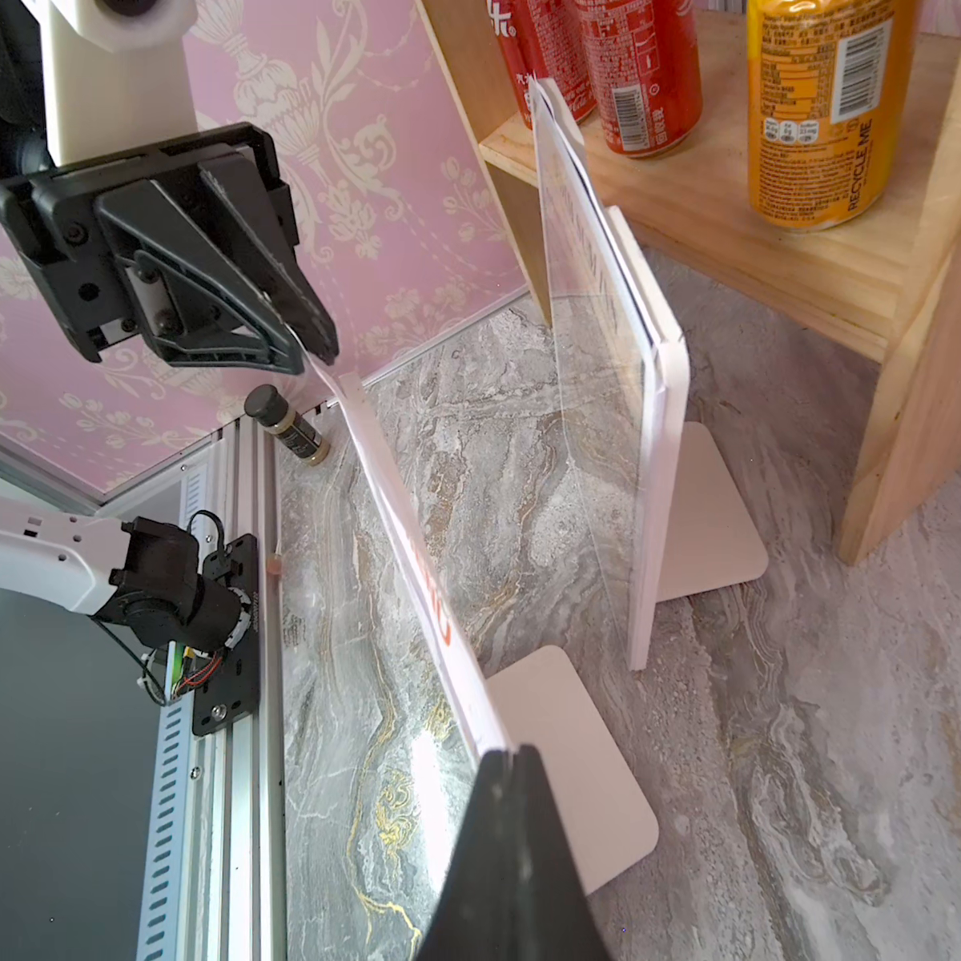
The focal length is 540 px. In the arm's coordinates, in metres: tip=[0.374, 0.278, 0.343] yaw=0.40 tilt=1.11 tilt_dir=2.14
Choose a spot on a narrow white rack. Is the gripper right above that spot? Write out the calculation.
Narrow white rack: pixel (575, 748)
Where the gripper would land: (667, 855)
Offset right in the image ~ -0.055 m
Offset up in the image ~ 0.061 m
Image right, in the arm's axes = (cos(yaw), sin(yaw)) = (cos(0.40), sin(0.40)) = (0.921, 0.389)
Image up, in the arm's axes = (-sin(yaw), cos(yaw)) = (-0.389, 0.921)
Move = offset right * image right + offset up * image up = -0.055 * (0.921, 0.389) + 0.061 * (-0.389, 0.921) = (-0.074, 0.035) m
Target = tip + move = (0.374, 0.278) + (-0.074, 0.035) = (0.300, 0.313) m
Length of the move = sqrt((-0.074)**2 + 0.035**2) = 0.082 m
Lined up (within 0.02 m)? 0.082 >= 0.02, so no
